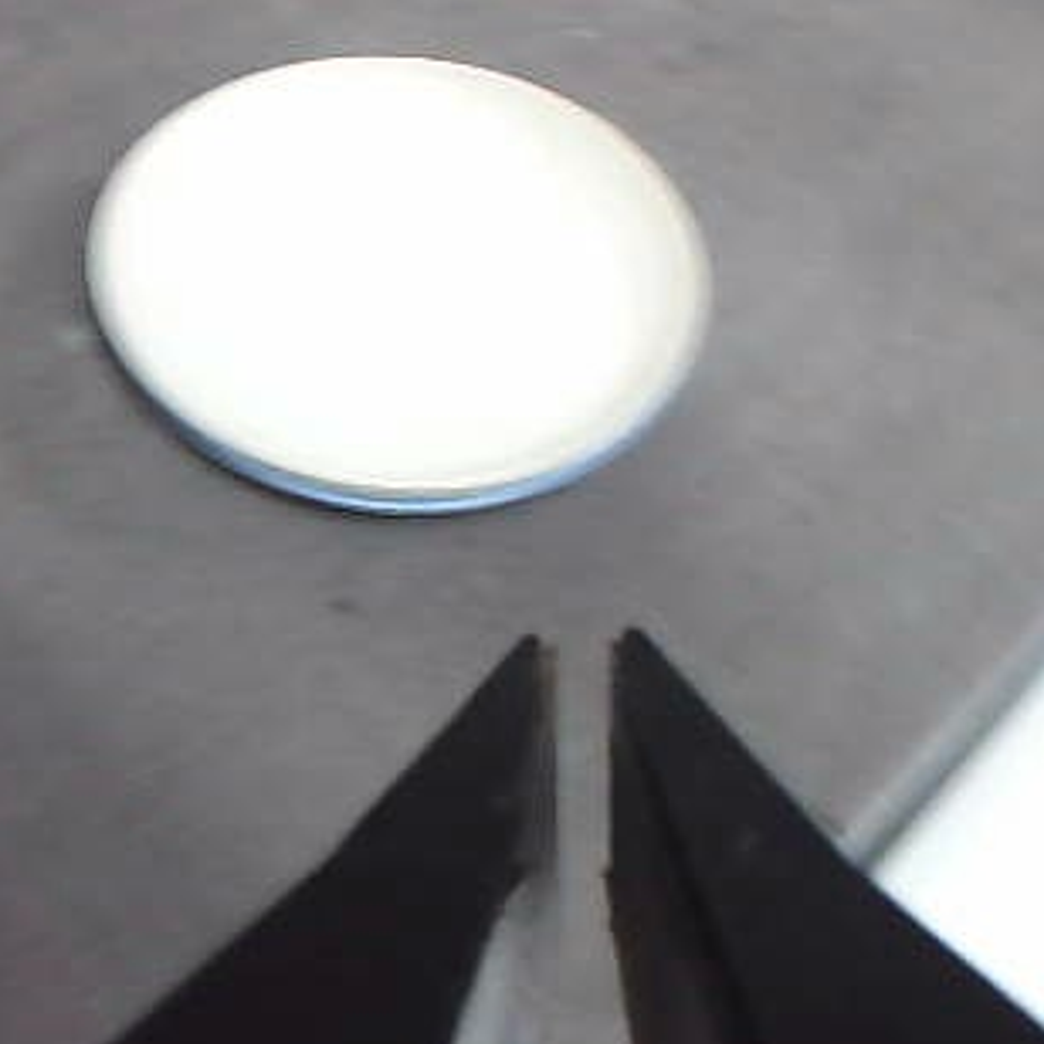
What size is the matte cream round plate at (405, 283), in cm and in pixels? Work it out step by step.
Physical size ~ 21.4 cm
Edges: (89, 284), (706, 284)
Size in pixels = 706 - 89 = 617 px
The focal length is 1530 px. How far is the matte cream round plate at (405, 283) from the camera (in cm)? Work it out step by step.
Distance from the camera = focal length * physical size / size in pixels = 1530 * 21.4 / 617 = 53.1 cm
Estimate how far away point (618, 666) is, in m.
0.122
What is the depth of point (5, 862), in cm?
41.9
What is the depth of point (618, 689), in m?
0.114
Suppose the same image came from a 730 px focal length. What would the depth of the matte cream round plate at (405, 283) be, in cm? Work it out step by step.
Distance from the camera = focal length * physical size / size in pixels = 730 * 21.4 / 617 = 25.3 cm
